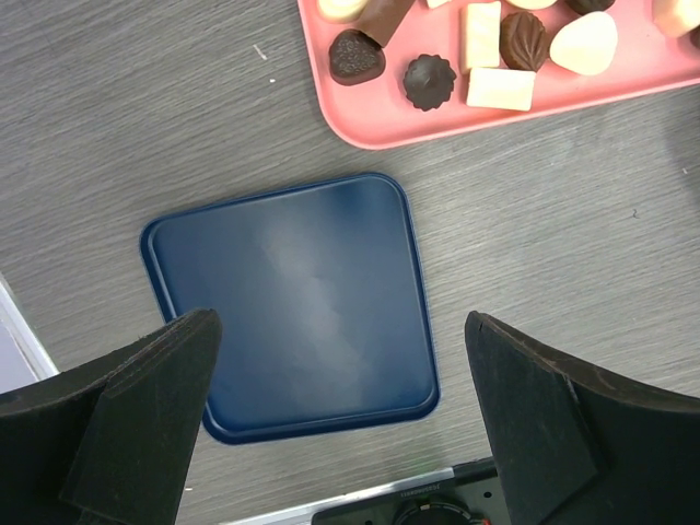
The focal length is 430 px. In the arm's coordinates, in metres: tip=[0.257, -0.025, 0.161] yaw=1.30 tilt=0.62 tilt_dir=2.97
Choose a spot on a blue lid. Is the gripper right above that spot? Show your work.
Blue lid: pixel (307, 270)
Where the gripper would land: (358, 235)
Error right in the image ~ -0.035 m
Error up in the image ~ -0.025 m
Image right, in the arm's axes = (cos(yaw), sin(yaw)) = (cos(1.30), sin(1.30)) = (0.267, 0.964)
Image up, in the arm's axes = (-sin(yaw), cos(yaw)) = (-0.964, 0.267)
Move = error right * image right + error up * image up = -0.035 * (0.267, 0.964) + (-0.025) * (-0.964, 0.267) = (0.015, -0.040) m
Target = tip + move = (0.257, -0.025) + (0.015, -0.040) = (0.272, -0.065) m
Distance to move = sqrt(0.015**2 + (-0.040)**2) = 0.043 m
Lined up (within 0.02 m)? 0.043 >= 0.02, so no
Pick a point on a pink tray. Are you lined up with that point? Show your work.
Pink tray: pixel (370, 115)
Where the gripper would land: (358, 235)
Error right in the image ~ 0.007 m
Error up in the image ~ 0.077 m
Image right, in the arm's axes = (cos(yaw), sin(yaw)) = (cos(1.30), sin(1.30)) = (0.267, 0.964)
Image up, in the arm's axes = (-sin(yaw), cos(yaw)) = (-0.964, 0.267)
Move = error right * image right + error up * image up = 0.007 * (0.267, 0.964) + 0.077 * (-0.964, 0.267) = (-0.072, 0.027) m
Target = tip + move = (0.257, -0.025) + (-0.072, 0.027) = (0.185, 0.002) m
Distance to move = sqrt((-0.072)**2 + 0.027**2) = 0.077 m
Lined up (within 0.02 m)? 0.077 >= 0.02, so no
